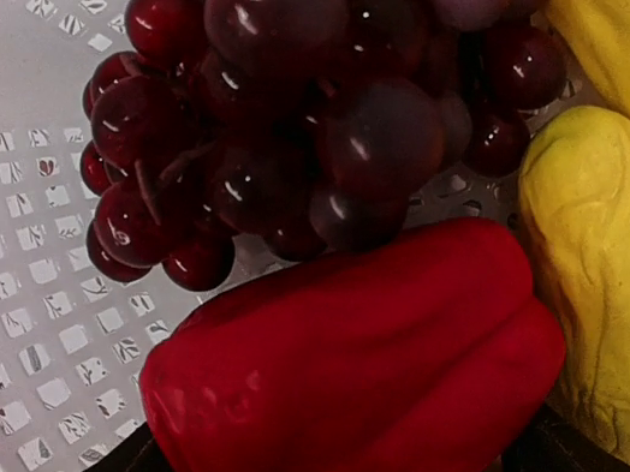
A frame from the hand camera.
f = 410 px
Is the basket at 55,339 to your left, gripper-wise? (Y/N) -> Y
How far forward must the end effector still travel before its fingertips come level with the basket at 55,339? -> Approximately 5.0 centimeters.
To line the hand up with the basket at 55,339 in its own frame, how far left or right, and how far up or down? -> The gripper should go 13.8 centimeters to the left and 3.6 centimeters down.
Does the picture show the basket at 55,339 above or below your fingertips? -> In the picture, the basket at 55,339 is above the fingertips.
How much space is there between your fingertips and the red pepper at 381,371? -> The gap is 4.0 centimeters.
